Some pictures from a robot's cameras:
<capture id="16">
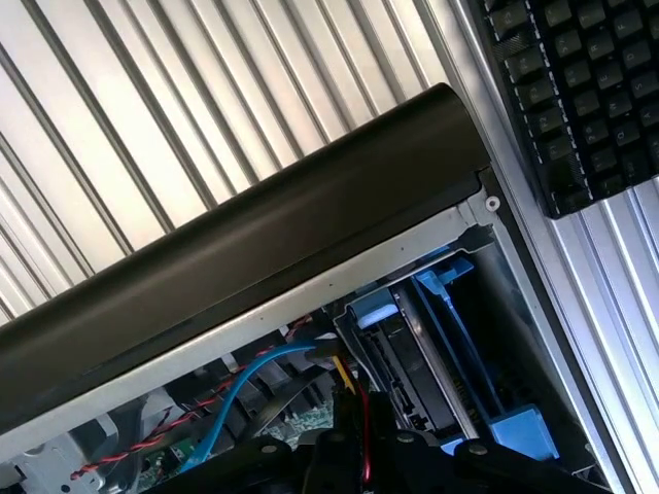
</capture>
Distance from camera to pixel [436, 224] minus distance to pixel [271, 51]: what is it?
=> -15.0cm.
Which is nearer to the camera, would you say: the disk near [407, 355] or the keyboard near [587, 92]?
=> The disk.
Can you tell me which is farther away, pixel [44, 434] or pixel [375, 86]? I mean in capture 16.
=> Pixel [375, 86].
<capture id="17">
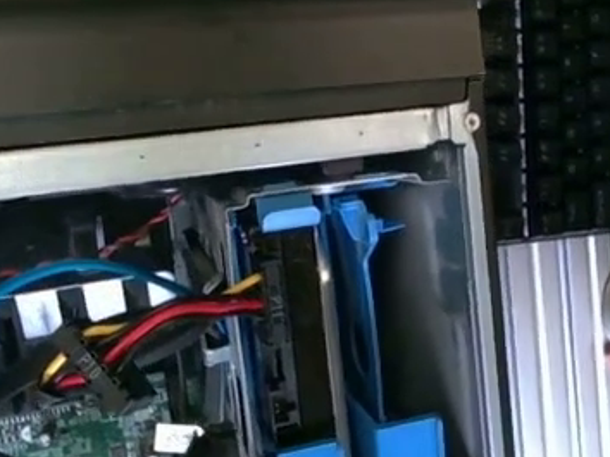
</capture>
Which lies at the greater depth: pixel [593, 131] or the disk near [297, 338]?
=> Pixel [593, 131].
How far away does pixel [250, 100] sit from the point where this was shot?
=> 17.4cm.
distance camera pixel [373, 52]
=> 17.8cm.
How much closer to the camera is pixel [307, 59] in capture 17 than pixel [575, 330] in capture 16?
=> 15.2cm.
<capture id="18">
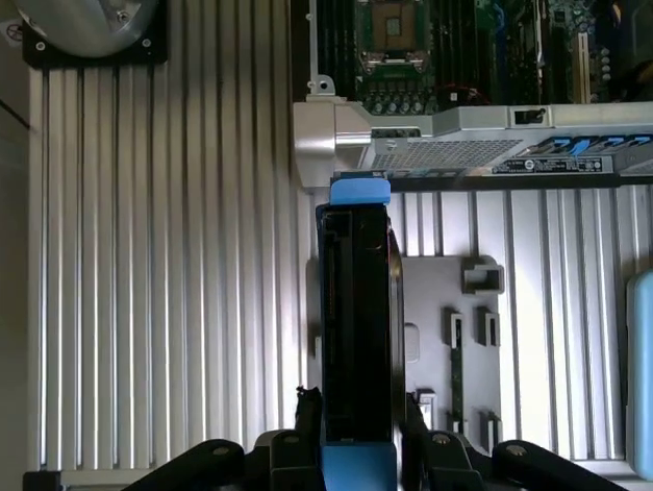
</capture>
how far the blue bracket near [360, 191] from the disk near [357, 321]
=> 3.7cm.
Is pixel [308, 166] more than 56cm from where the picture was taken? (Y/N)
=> N.
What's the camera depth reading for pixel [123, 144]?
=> 45.8cm.
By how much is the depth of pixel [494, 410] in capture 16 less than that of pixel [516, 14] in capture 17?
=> 16.2cm.
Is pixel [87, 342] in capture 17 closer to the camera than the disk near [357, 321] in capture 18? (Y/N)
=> N.
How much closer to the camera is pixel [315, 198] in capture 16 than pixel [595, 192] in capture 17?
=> 22.2cm.
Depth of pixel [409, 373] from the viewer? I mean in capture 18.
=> 43.3cm.
